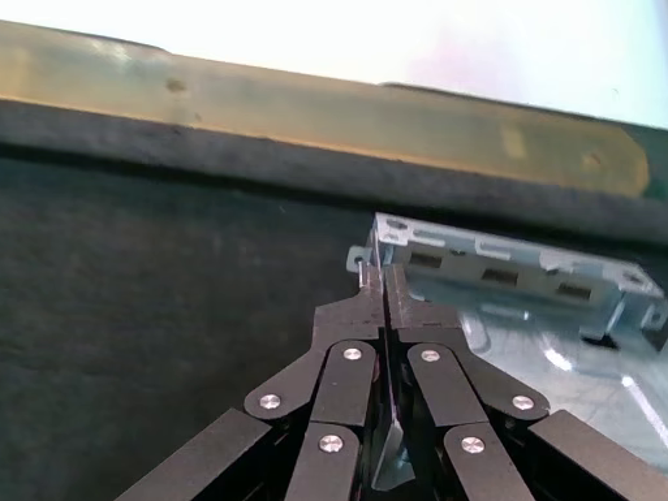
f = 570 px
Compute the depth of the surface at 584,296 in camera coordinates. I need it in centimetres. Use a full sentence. The depth of the surface at 584,296 is 20.0 cm.
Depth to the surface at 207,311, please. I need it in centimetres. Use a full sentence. The camera is separated from the surface at 207,311 by 20.9 cm.
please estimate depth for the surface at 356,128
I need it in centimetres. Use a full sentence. Seen from the camera, the surface at 356,128 lies at a depth of 25.3 cm.
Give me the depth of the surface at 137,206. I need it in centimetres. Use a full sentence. Relative to the camera, the surface at 137,206 sits at a depth of 22.3 cm.
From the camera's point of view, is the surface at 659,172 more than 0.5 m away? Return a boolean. false
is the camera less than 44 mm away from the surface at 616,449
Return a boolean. false
